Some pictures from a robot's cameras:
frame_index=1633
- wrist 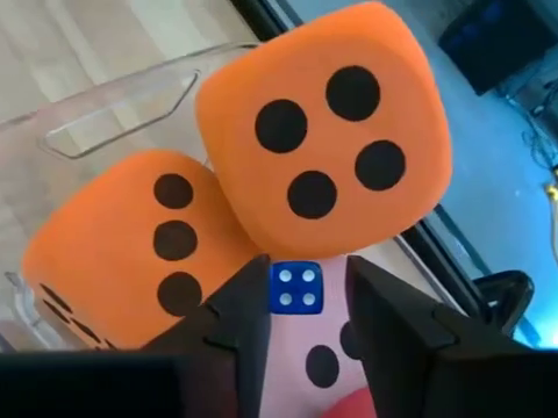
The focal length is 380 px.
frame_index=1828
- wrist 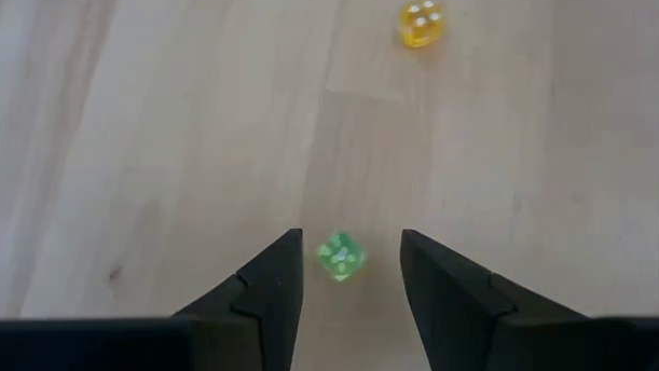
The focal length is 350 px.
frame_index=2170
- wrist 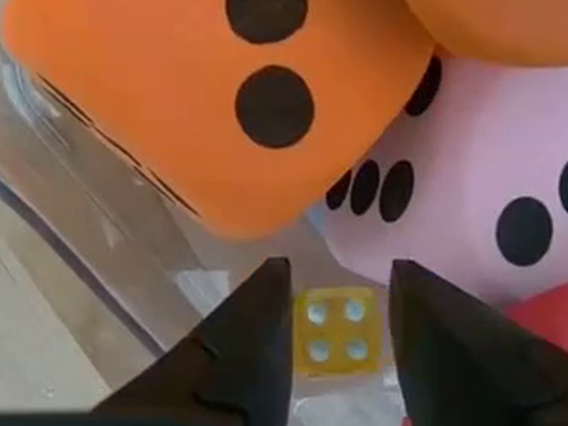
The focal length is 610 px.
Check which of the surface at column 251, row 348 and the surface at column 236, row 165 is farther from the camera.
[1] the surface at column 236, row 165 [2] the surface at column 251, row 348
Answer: 1
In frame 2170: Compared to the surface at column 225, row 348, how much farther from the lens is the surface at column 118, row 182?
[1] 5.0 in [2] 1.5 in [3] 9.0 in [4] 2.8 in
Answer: 1
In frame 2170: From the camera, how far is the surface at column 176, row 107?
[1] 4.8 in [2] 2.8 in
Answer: 1
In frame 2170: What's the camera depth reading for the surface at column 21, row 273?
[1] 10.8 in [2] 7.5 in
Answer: 2
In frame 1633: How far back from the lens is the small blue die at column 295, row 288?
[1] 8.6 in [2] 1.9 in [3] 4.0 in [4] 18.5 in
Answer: 3
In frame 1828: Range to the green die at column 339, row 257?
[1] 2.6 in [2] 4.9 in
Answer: 2
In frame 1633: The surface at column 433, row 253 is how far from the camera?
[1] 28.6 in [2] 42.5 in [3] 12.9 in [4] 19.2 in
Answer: 3
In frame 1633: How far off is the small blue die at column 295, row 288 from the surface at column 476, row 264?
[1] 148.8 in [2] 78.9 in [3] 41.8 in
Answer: 2
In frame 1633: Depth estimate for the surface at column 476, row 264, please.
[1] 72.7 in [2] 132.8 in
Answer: 1
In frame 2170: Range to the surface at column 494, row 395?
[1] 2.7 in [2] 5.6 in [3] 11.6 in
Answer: 1
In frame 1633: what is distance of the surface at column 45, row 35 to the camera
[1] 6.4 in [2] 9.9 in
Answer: 2
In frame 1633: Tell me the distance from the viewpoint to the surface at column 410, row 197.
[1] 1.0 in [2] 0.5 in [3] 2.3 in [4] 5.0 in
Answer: 4
